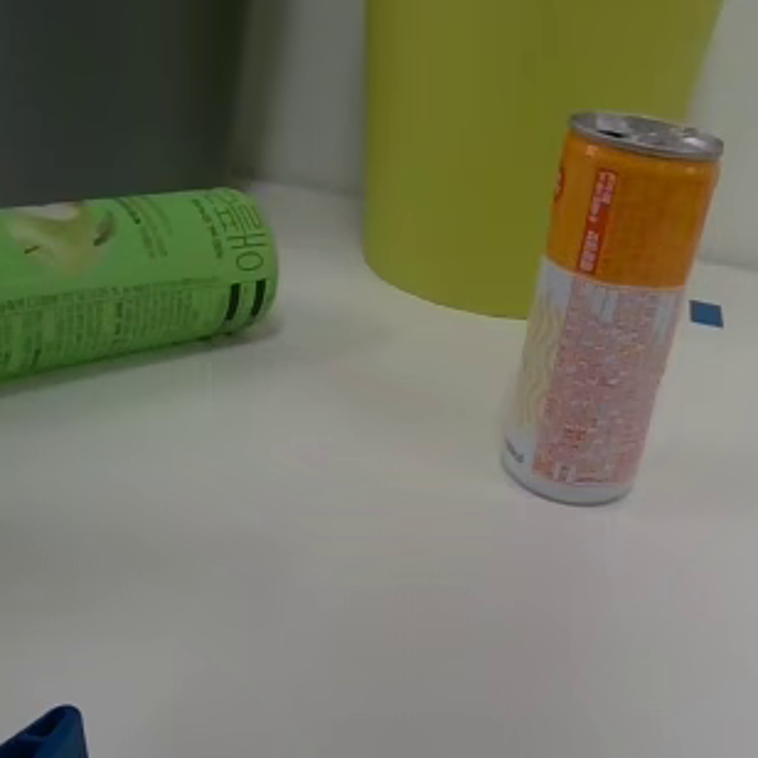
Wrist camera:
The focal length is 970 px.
the upright orange can at (609, 308) end-to-end length - 0.14 metres.
the upright orange can at (609, 308) physical width - 0.05 metres.
nearer of the upright orange can at (609, 308) and the green bin at (562, 47) - The upright orange can.
